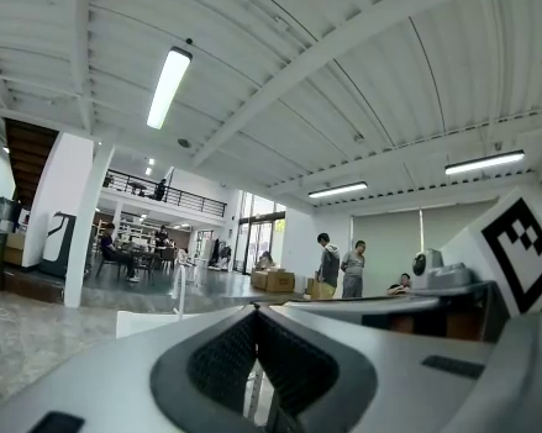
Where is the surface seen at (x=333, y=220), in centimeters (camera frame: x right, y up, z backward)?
(167.5, -9.8, -488.5)

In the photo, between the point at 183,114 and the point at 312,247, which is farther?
the point at 312,247

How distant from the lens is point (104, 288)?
218.8 cm

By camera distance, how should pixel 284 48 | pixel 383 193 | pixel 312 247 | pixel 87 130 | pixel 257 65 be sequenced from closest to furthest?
1. pixel 284 48
2. pixel 257 65
3. pixel 87 130
4. pixel 383 193
5. pixel 312 247

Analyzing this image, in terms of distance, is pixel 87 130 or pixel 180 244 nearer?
pixel 87 130

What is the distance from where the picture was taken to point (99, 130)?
6.861 ft

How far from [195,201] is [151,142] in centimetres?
245.8

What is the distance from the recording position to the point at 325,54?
3.819 feet

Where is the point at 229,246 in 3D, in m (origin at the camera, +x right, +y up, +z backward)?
(-1.236, -0.885, -5.377)

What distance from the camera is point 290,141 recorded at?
2596mm

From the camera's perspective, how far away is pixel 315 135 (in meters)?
2.402

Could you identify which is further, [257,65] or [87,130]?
[87,130]

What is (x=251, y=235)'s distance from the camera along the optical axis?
209.12 inches

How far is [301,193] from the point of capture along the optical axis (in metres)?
4.486

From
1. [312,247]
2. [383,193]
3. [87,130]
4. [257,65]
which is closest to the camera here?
[257,65]

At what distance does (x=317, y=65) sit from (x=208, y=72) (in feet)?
3.439

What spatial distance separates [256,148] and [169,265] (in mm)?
4472

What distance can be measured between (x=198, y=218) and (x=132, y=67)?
158.45 inches

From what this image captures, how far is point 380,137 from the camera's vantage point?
224.0 centimetres

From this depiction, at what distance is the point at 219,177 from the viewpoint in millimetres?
3590

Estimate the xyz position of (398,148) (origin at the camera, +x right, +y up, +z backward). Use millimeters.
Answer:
(1833, 961, -2357)

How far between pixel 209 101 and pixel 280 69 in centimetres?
92.5

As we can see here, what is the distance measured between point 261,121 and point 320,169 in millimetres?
1555
